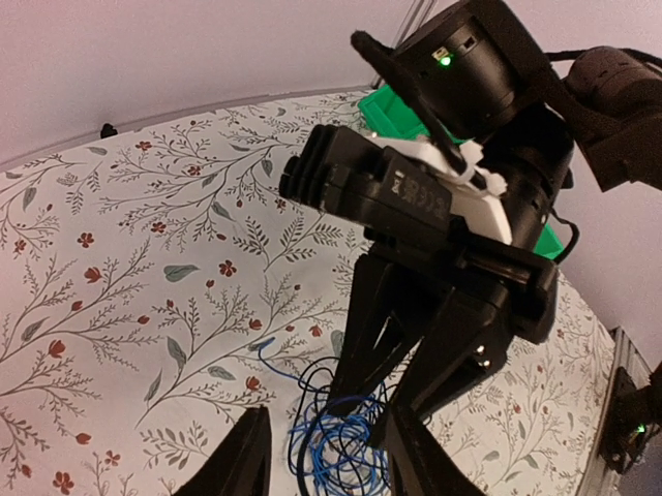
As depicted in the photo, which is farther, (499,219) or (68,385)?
(68,385)

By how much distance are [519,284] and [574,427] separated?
15.92 inches

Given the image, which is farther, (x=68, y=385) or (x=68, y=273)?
(x=68, y=273)

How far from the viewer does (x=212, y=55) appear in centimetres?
41.6

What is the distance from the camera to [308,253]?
14.41 inches

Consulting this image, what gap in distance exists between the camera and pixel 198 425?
0.23 meters

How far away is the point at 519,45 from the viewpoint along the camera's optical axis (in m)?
0.13

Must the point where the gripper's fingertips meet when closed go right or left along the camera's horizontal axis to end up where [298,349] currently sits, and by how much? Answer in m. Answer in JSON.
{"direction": "left", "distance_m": 0.026}

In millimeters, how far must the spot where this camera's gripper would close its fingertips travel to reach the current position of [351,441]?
203

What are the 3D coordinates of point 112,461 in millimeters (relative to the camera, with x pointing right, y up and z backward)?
(-155, -156, -187)

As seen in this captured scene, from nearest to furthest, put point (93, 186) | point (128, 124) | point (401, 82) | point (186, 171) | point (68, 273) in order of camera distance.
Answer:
point (401, 82), point (68, 273), point (93, 186), point (186, 171), point (128, 124)

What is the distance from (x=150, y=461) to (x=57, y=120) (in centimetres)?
38.3

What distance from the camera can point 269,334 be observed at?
0.30m

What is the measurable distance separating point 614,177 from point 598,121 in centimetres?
3.1

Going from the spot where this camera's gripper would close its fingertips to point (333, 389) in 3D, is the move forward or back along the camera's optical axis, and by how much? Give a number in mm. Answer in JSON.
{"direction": "forward", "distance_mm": 66}

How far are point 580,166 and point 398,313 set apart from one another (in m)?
0.56

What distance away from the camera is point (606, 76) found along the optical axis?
0.428 feet

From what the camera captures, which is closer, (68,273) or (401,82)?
(401,82)

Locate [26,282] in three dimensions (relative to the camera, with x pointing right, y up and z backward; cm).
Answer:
(-26.5, -3.4, -23.0)

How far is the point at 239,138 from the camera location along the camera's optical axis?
0.43 metres

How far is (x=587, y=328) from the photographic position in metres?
0.48

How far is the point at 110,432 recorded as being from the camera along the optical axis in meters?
0.20

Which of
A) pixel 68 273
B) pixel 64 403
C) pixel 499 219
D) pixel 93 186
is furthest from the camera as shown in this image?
pixel 93 186

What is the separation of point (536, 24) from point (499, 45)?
521 millimetres

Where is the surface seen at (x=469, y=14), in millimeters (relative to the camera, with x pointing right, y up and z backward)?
(65, 105, -130)

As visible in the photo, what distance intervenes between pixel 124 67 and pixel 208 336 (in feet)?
1.07

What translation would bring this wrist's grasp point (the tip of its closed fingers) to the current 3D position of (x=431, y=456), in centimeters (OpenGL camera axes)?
(2.2, 0.5, 2.8)
